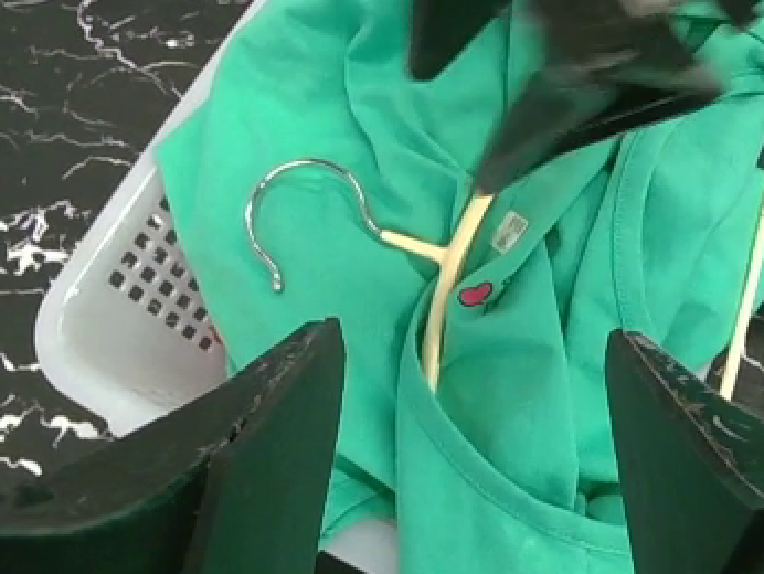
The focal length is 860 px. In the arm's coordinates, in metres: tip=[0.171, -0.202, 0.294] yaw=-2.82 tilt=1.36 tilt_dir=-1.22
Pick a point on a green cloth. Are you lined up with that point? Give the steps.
Green cloth: pixel (495, 471)
Spot straight below the gripper: (531, 512)
Error right in the image: about -0.011 m
Error up in the image: about 0.013 m
Image right, in the arm's axes = (cos(yaw), sin(yaw)) = (cos(-2.82), sin(-2.82)) = (-0.949, -0.316)
Image up, in the arm's axes = (-sin(yaw), cos(yaw)) = (0.316, -0.949)
Move = error right * image right + error up * image up = -0.011 * (-0.949, -0.316) + 0.013 * (0.316, -0.949) = (0.015, -0.009) m
Goal = tip + move = (0.171, -0.202) + (0.015, -0.009) = (0.186, -0.211) m
Length of the move = sqrt(0.015^2 + (-0.009)^2) = 0.017 m
Lined up (within 0.02 m)? 0.017 < 0.02, so yes
